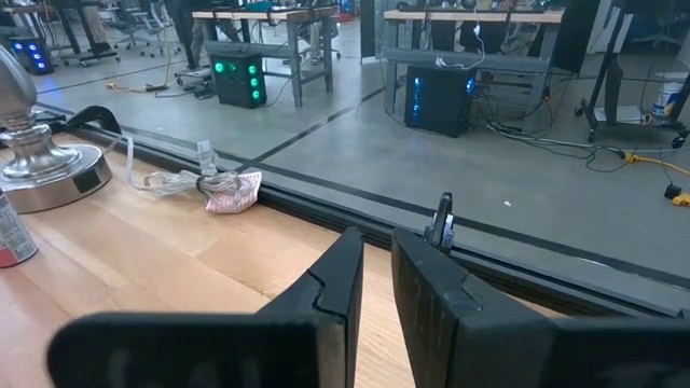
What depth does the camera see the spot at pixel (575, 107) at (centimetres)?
281 centimetres.

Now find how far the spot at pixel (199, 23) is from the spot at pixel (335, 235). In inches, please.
135 inches.

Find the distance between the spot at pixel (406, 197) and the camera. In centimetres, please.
177 centimetres.

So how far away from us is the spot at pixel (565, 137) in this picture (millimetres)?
2346 millimetres.

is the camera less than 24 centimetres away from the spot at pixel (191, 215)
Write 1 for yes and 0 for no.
0

